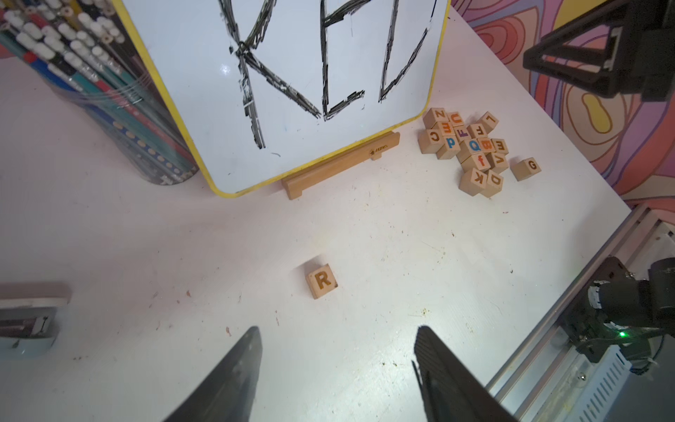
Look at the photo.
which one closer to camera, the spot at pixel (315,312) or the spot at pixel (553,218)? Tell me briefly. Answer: I'd say the spot at pixel (315,312).
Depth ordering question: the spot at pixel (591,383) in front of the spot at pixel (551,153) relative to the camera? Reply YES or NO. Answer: YES
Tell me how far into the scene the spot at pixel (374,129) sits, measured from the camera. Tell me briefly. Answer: 35.0 centimeters from the camera.
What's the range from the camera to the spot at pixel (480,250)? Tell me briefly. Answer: Around 38.9 centimeters.
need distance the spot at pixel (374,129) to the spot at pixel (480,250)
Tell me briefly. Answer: Looks like 25.4 centimeters.
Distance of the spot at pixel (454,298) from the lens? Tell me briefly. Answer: Roughly 34.9 centimeters from the viewpoint.
